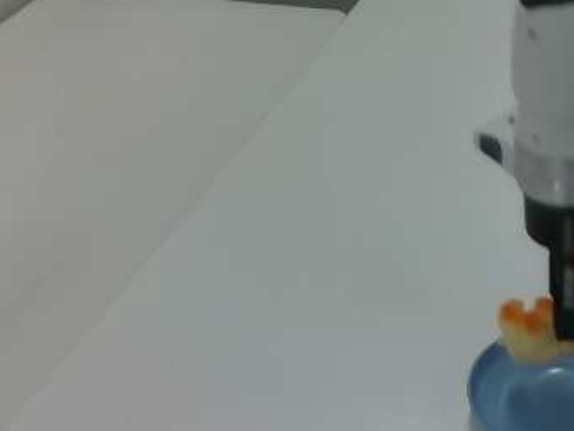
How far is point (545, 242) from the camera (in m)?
0.86
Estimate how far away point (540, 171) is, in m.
0.81
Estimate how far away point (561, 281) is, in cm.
88.1
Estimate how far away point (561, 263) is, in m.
0.87
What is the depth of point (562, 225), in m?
0.84
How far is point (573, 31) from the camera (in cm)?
72.5
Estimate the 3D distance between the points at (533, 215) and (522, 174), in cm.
4.3
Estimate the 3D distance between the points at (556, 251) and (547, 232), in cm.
1.9
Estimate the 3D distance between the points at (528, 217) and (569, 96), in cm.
14.0
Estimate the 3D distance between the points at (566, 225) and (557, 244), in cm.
2.2
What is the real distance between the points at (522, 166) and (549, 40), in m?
0.12
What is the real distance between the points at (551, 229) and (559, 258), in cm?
3.0
